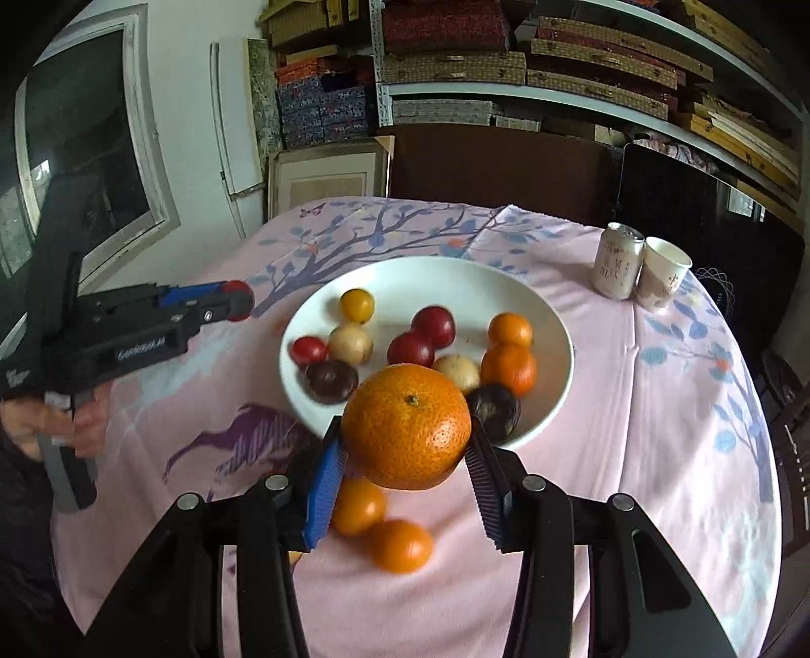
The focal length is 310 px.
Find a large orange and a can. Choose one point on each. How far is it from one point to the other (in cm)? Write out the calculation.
Large orange: pixel (406, 425), depth ≈ 9.4 cm
Can: pixel (617, 263), depth ≈ 31.6 cm
Offset across the image ≈ 29.1 cm
Depth offset = 31.6 - 9.4 = 22.2 cm
Straight-line distance = sqrt(offset across the image^2 + depth offset^2) = sqrt(29.1^2 + 22.2^2) = 36.6 cm
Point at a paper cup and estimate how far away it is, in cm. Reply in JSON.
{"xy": [664, 265], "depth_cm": 27.4}
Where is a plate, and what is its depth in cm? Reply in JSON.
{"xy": [476, 291], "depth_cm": 34.0}
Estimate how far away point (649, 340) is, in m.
0.282
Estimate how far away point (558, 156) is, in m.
0.849
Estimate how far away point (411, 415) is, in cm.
9.6
